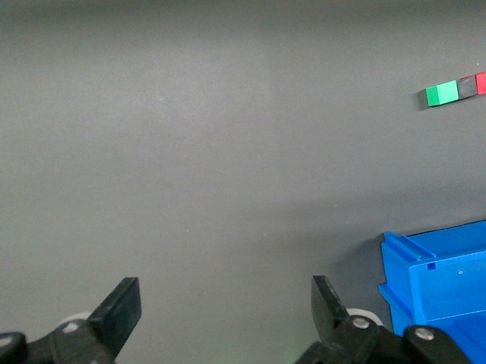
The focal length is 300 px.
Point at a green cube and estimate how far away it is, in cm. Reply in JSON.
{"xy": [441, 94], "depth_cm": 53.0}
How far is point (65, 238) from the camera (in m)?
0.61
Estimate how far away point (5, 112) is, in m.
0.57
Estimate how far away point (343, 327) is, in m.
0.10
